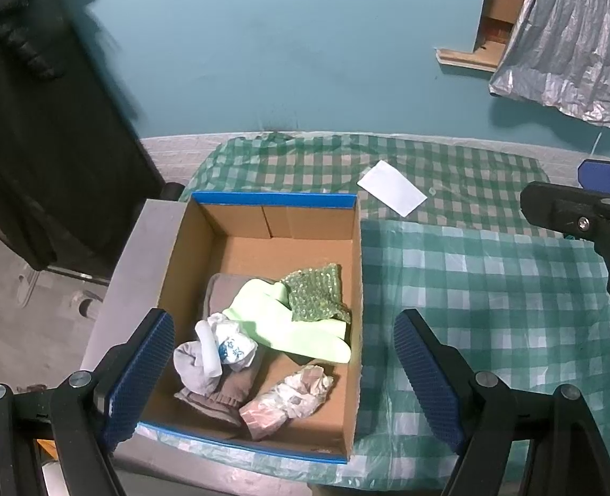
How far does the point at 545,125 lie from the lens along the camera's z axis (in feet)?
2.659

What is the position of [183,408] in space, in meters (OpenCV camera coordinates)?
(-0.149, 0.208, 0.360)

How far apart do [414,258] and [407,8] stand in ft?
1.935

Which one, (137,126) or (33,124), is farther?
(137,126)

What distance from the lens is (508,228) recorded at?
83.9 cm

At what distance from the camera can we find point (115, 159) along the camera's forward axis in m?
0.931

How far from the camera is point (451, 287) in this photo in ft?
1.444

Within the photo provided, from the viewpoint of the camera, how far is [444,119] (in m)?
0.883

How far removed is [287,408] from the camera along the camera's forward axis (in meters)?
0.345

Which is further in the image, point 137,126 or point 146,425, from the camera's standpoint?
point 137,126

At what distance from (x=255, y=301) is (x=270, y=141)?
28.26 inches

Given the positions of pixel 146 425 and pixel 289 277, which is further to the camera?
pixel 289 277

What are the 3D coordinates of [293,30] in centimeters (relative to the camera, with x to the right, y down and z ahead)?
(-2.0, -53.5, 67.9)

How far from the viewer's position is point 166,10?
61.4 centimetres

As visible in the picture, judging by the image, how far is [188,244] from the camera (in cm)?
41.3

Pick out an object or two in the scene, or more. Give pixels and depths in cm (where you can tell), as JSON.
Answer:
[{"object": "crumpled wrap", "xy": [284, 403], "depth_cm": 34.6}, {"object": "open cardboard box", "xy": [230, 237], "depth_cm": 50.3}, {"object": "grey sock", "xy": [191, 365], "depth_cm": 31.8}, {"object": "brown cloth", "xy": [226, 290], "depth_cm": 43.8}, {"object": "pale green sock", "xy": [284, 322], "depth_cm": 38.5}, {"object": "dark coat rack", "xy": [7, 104]}]

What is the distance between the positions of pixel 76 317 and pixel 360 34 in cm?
152.2

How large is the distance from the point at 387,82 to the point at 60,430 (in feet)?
3.078
